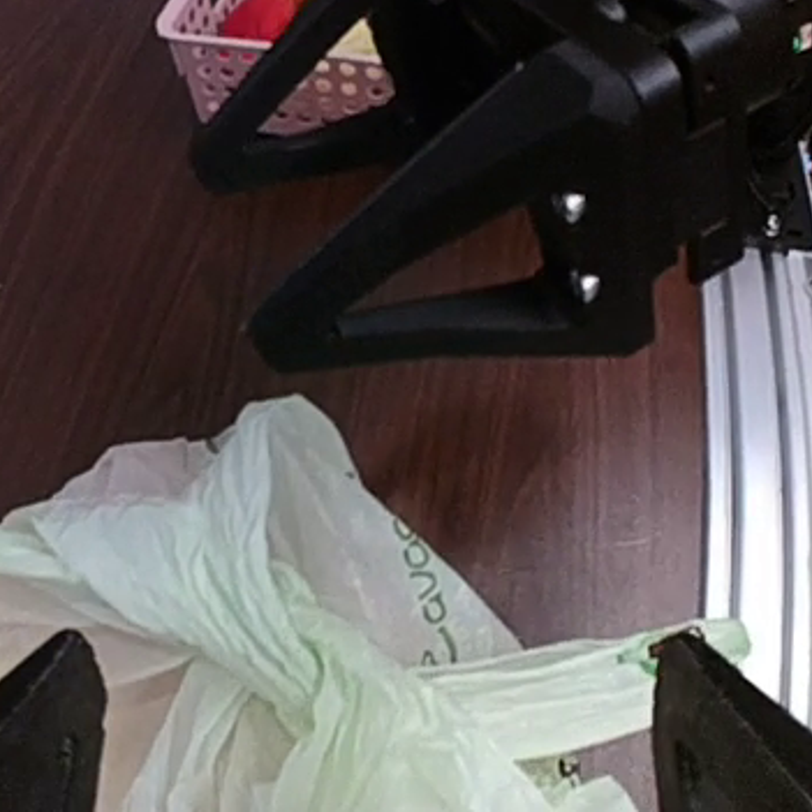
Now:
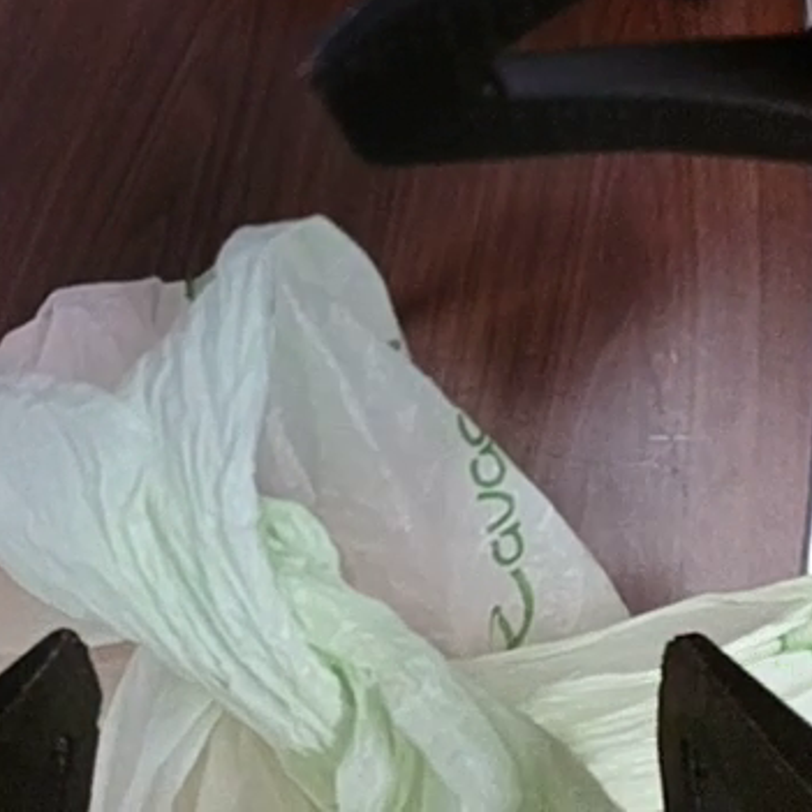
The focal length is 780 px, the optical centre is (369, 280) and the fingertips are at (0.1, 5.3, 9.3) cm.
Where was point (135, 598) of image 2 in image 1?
[196, 611]
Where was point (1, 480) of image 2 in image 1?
[112, 550]
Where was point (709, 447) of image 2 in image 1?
[612, 551]
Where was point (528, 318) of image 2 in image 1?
[462, 465]
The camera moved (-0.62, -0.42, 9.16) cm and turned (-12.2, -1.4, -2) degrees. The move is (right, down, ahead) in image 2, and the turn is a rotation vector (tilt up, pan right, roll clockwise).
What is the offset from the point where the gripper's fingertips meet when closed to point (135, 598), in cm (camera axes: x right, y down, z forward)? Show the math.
Same point in image 1: (196, 611)
Lens distortion: too large to triangulate
Estimated depth: about 11.0 cm
Right of the camera: about -3.6 cm
Down from the camera: about 4.9 cm
From the fingertips = (right, down, depth) - fingertips = (-3.6, 4.9, 11.0) - (0.1, 5.3, 9.3) = (-3.7, -0.4, 1.7) cm
Would the fingertips close on that exact spot? no
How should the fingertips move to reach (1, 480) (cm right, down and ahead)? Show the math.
Same point in image 1: (112, 550)
Lens distortion: large, but it has little effect on this depth
Corrected for the turn = (112, 550) rotated by (12.2, 1.4, 2) degrees = (139, 365)
Parallax in x = 139 - 1 = 138 px
Pixels from centre = 139 - 369 = -230 px
Depth = (focal length * move right - pixels from centre * move ahead) / parallax = (780 * (-0.62) - (-230) * 9.16) / 138 = (-483.6 - (-2106.8)) / 138 = 1623.2 / 138 = 11.8 cm
Right of the camera: about -6.2 cm
Down from the camera: about 3.3 cm
From the fingertips = (right, down, depth) - fingertips = (-6.2, 3.3, 11.8) - (0.1, 5.3, 9.3) = (-6.3, -2.0, 2.5) cm
Would the fingertips close on that exact spot? no
